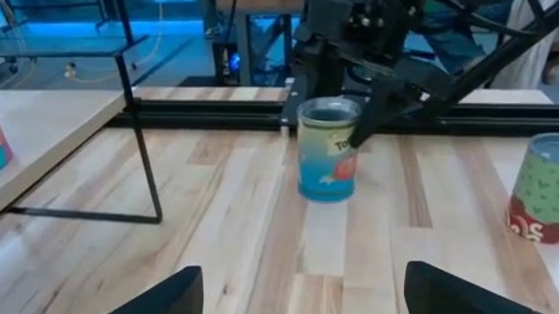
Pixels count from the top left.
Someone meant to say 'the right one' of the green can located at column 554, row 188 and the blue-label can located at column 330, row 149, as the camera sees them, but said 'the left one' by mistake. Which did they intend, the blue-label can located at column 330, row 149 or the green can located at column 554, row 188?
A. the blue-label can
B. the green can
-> B.
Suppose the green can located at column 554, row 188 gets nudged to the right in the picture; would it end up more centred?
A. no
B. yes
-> A.
